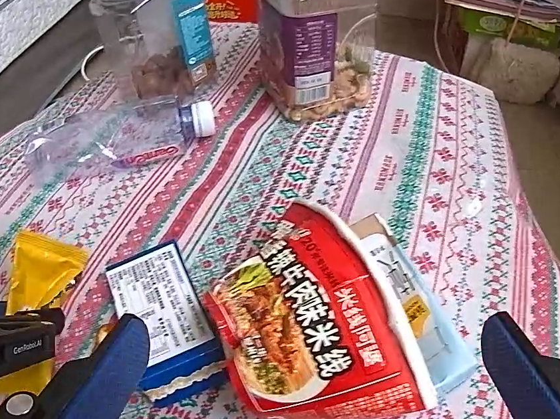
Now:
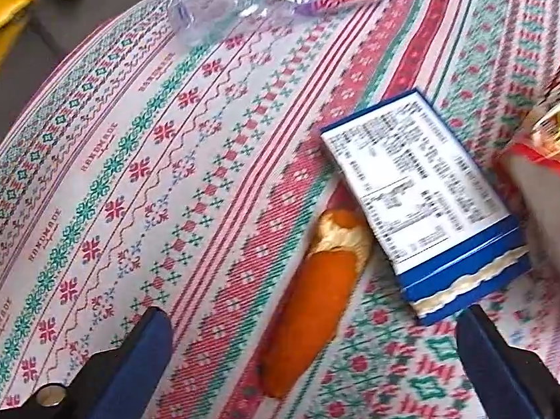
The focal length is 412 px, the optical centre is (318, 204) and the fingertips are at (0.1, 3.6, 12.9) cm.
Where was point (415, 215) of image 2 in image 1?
[151, 334]
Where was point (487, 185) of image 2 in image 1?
[203, 316]
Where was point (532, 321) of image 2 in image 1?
[237, 412]
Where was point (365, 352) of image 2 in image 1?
out of view
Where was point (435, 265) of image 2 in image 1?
[159, 368]
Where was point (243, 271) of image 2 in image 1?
[56, 360]
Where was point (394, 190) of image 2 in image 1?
[141, 315]
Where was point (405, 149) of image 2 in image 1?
[155, 286]
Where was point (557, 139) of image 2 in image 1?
[231, 290]
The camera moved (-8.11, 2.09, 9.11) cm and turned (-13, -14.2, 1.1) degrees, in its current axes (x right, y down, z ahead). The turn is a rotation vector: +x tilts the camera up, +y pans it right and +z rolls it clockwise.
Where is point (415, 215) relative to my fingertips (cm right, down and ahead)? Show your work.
Same point in image 1: (151, 334)
Lens distortion: too large to triangulate
Estimated depth ≈ 16.9 cm
Right of the camera = (x - centre x) * depth / focal length = (415 - 318) * 16.9 / 412 = 4.0 cm
Down from the camera = (y - centre y) * depth / focal length = (215 - 204) * 16.9 / 412 = 0.5 cm
From the fingertips = (right, down, depth) - fingertips = (4.0, 0.5, 16.9) - (0.1, 3.6, 12.9) = (3.9, -3.1, 4.0) cm
Between the fingers? no
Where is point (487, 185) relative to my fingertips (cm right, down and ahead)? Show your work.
Same point in image 1: (203, 316)
Lens distortion: too large to triangulate
Estimated depth ≈ 16.7 cm
Right of the camera ≈ 7.3 cm
Down from the camera ≈ -0.8 cm
From the fingertips = (right, down, depth) - fingertips = (7.3, -0.8, 16.7) - (0.1, 3.6, 12.9) = (7.2, -4.4, 3.8) cm
Between the fingers? no
